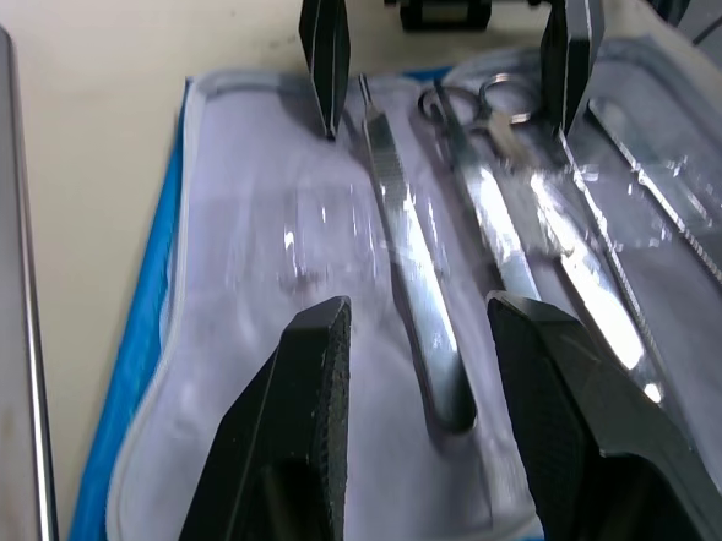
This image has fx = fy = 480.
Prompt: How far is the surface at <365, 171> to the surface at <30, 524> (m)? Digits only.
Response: 0.121

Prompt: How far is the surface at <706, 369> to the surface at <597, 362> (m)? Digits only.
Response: 0.064

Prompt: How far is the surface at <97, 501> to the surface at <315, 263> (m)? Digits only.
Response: 0.074

